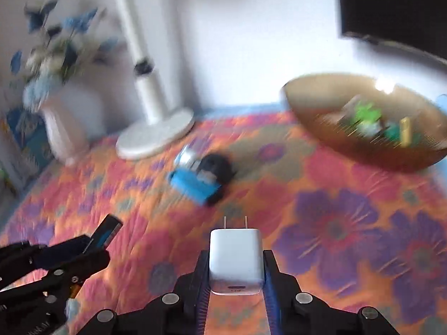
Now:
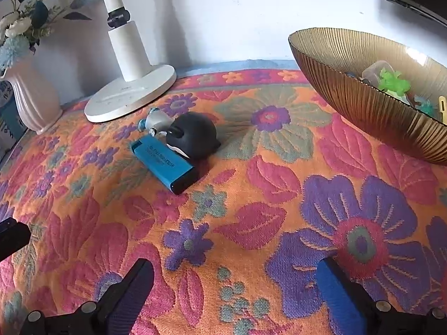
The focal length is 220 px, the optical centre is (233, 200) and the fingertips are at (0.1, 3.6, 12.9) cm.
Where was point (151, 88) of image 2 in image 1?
[175, 130]
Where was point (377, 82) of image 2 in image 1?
[352, 116]
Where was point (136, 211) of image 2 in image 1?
[178, 220]
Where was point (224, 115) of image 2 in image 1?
[237, 151]
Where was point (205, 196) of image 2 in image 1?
[228, 208]
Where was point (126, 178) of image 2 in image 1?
[167, 198]
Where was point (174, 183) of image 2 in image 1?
[206, 200]
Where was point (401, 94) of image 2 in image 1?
[373, 122]
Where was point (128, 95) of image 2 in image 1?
[156, 134]
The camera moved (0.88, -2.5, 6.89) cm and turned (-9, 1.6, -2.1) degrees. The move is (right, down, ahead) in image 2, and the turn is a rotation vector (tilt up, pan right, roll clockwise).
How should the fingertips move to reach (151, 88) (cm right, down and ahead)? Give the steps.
Match in image 1: (175, 130)
Lens distortion: too large to triangulate
Estimated depth ≈ 25.0 cm
Right of the camera ≈ -10.9 cm
Down from the camera ≈ -14.9 cm
Offset = (right, down, depth) − fingertips = (-10.9, -14.9, 25.0) − (0.1, 3.6, 12.9) = (-11.0, -18.5, 12.1) cm
Between the fingers? no
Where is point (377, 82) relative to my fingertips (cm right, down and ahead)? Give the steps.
Match in image 1: (352, 116)
Lens distortion: too large to triangulate
Estimated depth ≈ 20.0 cm
Right of the camera ≈ 17.9 cm
Down from the camera ≈ -14.7 cm
Offset = (right, down, depth) − fingertips = (17.9, -14.7, 20.0) − (0.1, 3.6, 12.9) = (17.8, -18.3, 7.1) cm
Between the fingers? no
